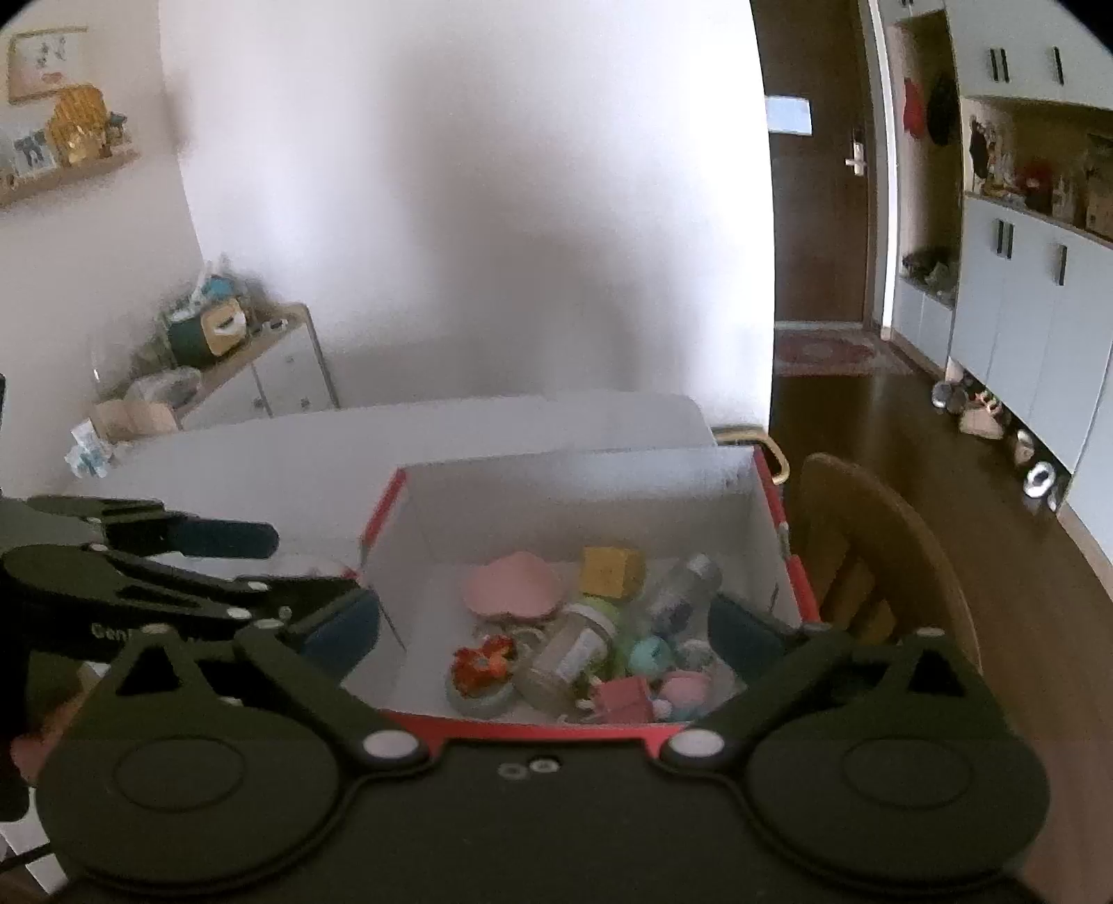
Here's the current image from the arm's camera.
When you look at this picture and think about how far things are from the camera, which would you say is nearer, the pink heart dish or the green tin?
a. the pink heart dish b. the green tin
b. the green tin
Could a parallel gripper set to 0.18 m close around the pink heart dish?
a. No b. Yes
b. Yes
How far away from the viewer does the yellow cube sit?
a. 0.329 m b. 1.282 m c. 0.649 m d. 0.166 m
a. 0.329 m
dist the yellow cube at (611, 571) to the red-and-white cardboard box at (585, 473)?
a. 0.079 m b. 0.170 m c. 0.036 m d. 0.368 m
a. 0.079 m
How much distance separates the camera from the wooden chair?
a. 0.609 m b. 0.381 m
b. 0.381 m
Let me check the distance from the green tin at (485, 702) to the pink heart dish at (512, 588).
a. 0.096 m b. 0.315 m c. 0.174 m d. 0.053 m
a. 0.096 m
